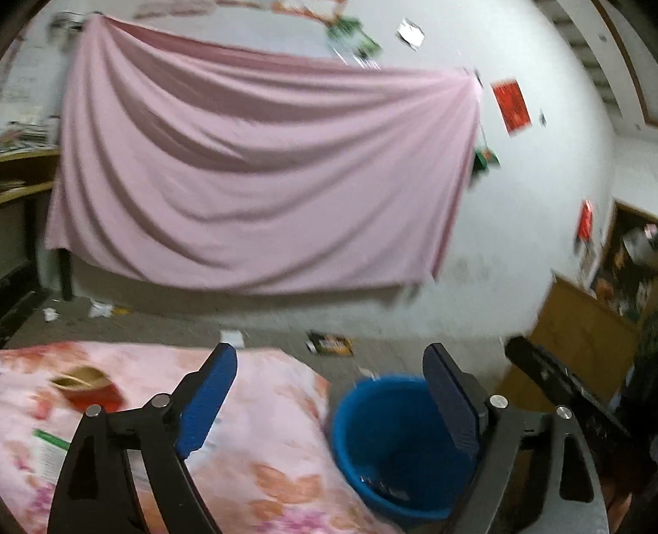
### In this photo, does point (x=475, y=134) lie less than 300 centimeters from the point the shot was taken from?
yes

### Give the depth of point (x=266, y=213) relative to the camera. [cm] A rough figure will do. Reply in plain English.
In this image, the depth of point (x=266, y=213) is roughly 96 centimeters.

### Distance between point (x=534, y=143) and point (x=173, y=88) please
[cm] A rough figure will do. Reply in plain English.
The straight-line distance between point (x=534, y=143) and point (x=173, y=88) is 204 centimeters.

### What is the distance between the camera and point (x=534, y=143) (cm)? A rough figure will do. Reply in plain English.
The camera sees point (x=534, y=143) at a depth of 122 centimeters.

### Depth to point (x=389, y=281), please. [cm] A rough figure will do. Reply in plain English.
Point (x=389, y=281) lies at roughly 118 centimeters from the camera.

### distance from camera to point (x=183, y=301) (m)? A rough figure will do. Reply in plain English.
Point (x=183, y=301) is at a depth of 1.04 meters.

